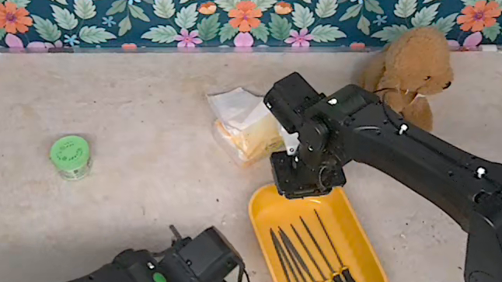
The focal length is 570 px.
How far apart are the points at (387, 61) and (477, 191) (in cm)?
49.5
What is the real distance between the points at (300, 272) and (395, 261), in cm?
16.2
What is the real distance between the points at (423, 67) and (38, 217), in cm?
70.7
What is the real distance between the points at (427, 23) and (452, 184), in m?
0.74
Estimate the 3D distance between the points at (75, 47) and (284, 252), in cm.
65.1
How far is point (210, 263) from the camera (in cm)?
66.3
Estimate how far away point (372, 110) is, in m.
0.66
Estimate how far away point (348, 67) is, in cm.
121.8
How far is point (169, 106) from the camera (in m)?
1.14
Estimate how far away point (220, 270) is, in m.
0.67
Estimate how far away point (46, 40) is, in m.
1.25
